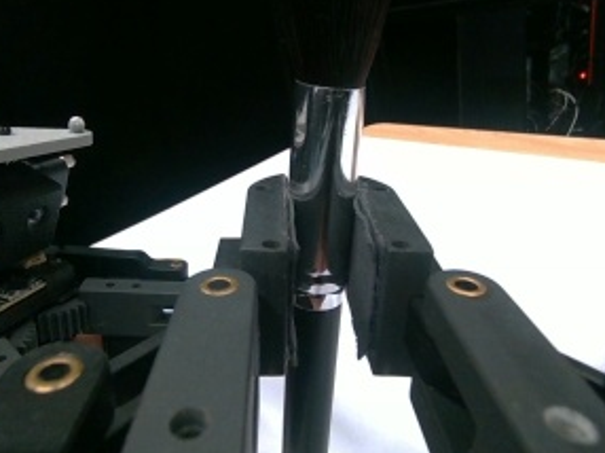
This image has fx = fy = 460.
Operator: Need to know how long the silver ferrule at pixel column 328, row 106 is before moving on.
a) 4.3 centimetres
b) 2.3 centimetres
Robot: a
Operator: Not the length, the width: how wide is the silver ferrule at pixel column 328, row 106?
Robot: 1.2 centimetres
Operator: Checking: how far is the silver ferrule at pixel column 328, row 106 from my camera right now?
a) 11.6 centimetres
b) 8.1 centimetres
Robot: b
